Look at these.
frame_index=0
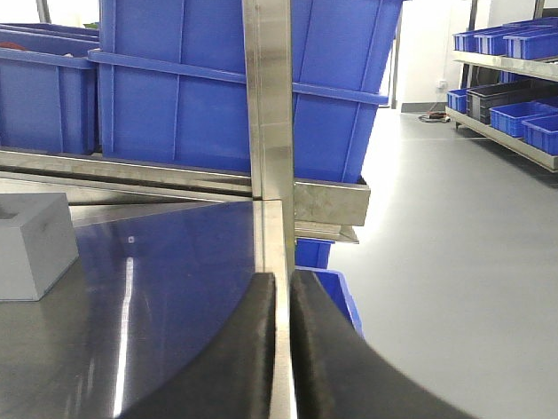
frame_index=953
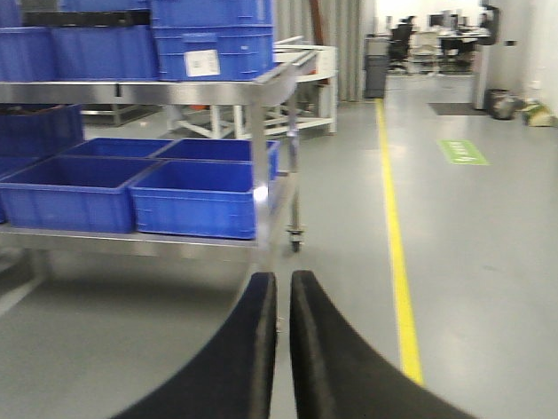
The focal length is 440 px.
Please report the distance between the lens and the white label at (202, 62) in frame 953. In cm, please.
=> 135.7
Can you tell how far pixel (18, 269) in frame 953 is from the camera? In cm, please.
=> 206.6
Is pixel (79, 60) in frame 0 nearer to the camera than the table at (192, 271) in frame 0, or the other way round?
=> table at (192, 271) in frame 0
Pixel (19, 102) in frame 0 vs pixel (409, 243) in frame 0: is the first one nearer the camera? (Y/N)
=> Y.
